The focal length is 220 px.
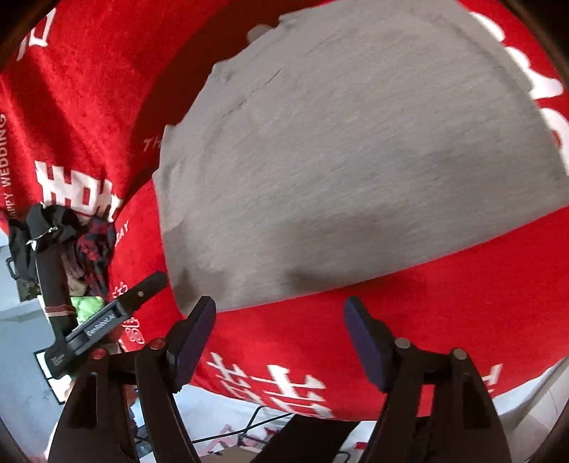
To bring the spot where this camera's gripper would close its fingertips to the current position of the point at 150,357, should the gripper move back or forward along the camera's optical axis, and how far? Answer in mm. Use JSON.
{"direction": "back", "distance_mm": 66}

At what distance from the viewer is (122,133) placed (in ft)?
0.828

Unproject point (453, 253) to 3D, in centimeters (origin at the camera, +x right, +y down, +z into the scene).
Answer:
(11.1, 0.9, 10.6)

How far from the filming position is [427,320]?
0.121 meters

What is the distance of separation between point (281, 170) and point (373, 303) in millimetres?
126

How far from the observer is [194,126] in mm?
253

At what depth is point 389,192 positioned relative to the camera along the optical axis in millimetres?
126

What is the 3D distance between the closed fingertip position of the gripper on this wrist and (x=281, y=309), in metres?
0.071

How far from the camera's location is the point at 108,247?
0.483 m

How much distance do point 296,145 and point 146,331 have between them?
50.9 centimetres

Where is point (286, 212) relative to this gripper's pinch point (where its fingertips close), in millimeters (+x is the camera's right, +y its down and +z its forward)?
(3, -58, 42)

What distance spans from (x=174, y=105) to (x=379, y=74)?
0.296 m

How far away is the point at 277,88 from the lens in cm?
17.5

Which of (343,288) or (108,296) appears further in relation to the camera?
(108,296)

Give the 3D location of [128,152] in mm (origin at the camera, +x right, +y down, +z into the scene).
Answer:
(-273, -156, 295)

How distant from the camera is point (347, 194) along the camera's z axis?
0.466ft

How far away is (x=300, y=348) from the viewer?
0.189m

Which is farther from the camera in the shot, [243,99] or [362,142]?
[243,99]

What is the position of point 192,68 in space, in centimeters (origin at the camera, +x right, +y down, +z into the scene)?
(-12.3, -23.8, 21.4)

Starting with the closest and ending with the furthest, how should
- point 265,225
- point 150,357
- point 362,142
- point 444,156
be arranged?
point 150,357, point 444,156, point 362,142, point 265,225

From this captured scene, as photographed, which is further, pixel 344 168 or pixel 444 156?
pixel 344 168

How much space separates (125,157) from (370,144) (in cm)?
39.9

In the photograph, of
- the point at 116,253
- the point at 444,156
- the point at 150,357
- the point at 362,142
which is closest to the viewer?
the point at 150,357

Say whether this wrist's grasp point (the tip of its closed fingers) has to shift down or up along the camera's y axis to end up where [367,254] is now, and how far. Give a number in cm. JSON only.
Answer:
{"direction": "up", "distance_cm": 2.6}

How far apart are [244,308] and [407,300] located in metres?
0.161

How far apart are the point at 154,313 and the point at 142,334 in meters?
0.126

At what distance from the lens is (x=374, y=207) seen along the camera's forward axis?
0.132m
